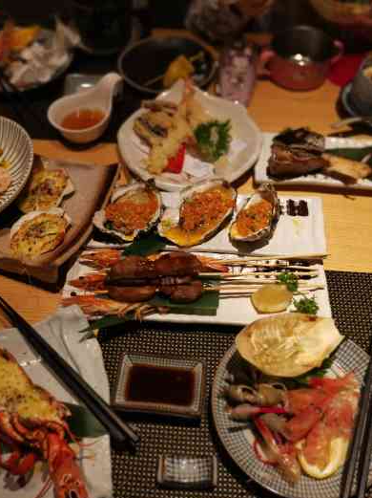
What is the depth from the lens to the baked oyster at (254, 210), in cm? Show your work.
Edges: (270, 184), (240, 243)
Physical span parallel to the image plane ≈ 8.1 cm
Span in pixels = √((270 − 240)² + (243 − 184)²) = 66 px
Focal length ≈ 520 px
Distance from the camera = focal length × physical span / span in pixels = 520 × 8.1 / 66 = 63.8 cm
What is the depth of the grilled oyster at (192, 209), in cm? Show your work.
Edges: (226, 181), (171, 243)
Physical span parallel to the image plane ≈ 10.3 cm
Span in pixels = √((226 − 171)² + (243 − 181)²) = 83 px
Distance from the camera = focal length × physical span / span in pixels = 520 × 10.3 / 83 = 64.5 cm
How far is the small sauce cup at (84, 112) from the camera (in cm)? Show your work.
Edges: (46, 116), (121, 78)
Physical span parallel to the image plane ≈ 12.2 cm
Span in pixels = √((121 − 46)² + (116 − 78)²) = 84 px
Distance from the camera = focal length × physical span / span in pixels = 520 × 12.2 / 84 = 75.5 cm
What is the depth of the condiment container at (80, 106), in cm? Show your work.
Edges: (46, 116), (121, 78)
Physical span parallel to the image plane ≈ 12.2 cm
Span in pixels = √((121 − 46)² + (116 − 78)²) = 84 px
Distance from the camera = focal length × physical span / span in pixels = 520 × 12.2 / 84 = 75.5 cm
